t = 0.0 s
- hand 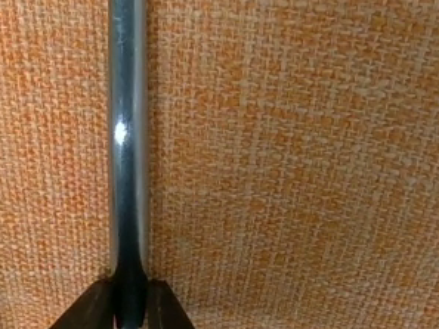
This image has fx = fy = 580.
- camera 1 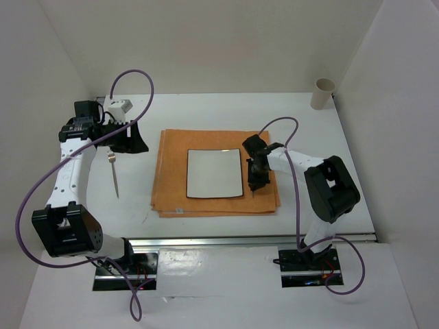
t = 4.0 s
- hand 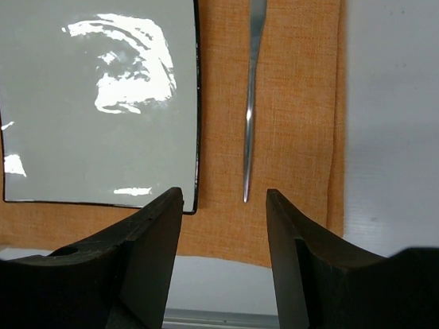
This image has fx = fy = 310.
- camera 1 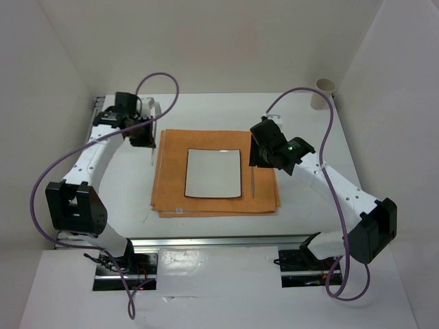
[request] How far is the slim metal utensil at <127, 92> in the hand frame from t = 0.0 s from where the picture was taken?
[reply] Roughly 11 centimeters from the viewpoint.
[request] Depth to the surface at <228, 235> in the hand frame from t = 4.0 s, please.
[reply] The camera is 33 centimeters from the surface at <228, 235> in the hand frame from t = 4.0 s.
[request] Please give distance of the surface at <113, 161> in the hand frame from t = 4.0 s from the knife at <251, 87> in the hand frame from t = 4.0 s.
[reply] 16 centimeters
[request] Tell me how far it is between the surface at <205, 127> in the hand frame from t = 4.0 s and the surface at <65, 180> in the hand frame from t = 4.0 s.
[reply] Looks like 16 centimeters.
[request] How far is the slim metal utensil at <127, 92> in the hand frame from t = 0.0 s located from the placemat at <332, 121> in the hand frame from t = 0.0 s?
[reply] Just about 4 centimeters.
